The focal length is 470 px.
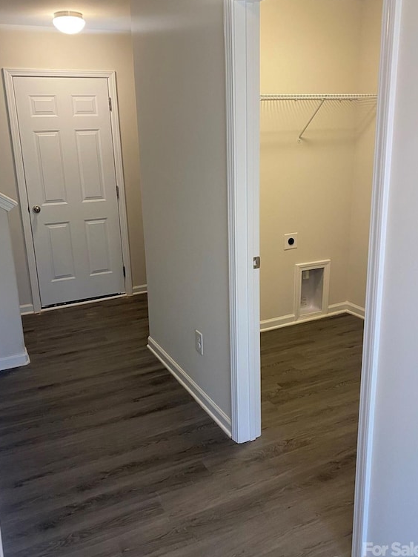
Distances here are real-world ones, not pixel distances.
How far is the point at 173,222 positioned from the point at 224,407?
3.66 feet

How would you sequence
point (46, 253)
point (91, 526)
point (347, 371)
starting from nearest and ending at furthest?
point (91, 526) < point (347, 371) < point (46, 253)

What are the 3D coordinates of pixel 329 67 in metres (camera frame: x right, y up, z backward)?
(0.91, 1.59, -3.53)

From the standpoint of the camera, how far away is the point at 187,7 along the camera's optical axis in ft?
7.54

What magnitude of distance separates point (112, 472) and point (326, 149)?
9.11ft

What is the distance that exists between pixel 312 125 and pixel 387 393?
2.62 meters

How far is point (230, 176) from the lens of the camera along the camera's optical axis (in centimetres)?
210

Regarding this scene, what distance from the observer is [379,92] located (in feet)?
4.27

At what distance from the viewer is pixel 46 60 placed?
13.2 feet

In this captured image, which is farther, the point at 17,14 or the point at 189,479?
the point at 17,14

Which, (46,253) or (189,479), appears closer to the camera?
(189,479)

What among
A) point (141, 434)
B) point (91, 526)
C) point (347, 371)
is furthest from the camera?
point (347, 371)

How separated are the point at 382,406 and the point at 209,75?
1607mm

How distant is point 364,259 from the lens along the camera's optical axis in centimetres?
392

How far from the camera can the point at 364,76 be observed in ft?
11.9

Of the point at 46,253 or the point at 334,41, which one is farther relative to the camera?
the point at 46,253

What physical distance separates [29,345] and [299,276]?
224 centimetres

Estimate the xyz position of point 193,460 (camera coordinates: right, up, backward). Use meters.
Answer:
(-0.08, -0.89, -2.31)

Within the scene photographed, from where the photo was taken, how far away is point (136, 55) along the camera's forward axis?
9.82 feet

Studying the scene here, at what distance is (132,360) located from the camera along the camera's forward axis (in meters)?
3.42

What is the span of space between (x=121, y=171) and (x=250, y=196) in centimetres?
273

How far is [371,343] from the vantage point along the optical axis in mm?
1460

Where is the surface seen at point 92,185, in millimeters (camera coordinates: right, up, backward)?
(-1115, 892, -4453)
